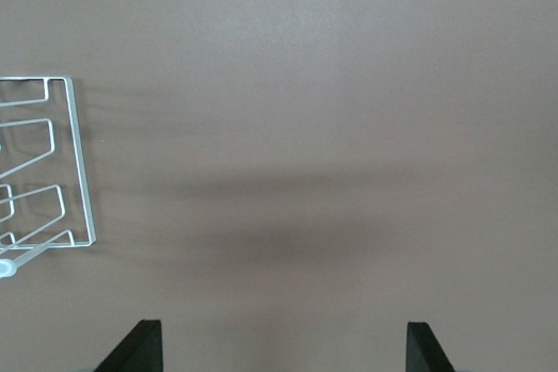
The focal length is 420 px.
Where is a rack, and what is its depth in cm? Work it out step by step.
Location: (32, 174)
Opposite edges: (32, 76), (32, 258)
Apparent span = 258 − 76 = 182 px
Real span ≈ 23.6 cm
Distance from the camera = focal length × real span ÷ apparent span = 420 × 23.6 ÷ 182 = 54.5 cm
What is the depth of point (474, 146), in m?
0.555
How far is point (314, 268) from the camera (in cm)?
58.8
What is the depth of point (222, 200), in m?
0.562
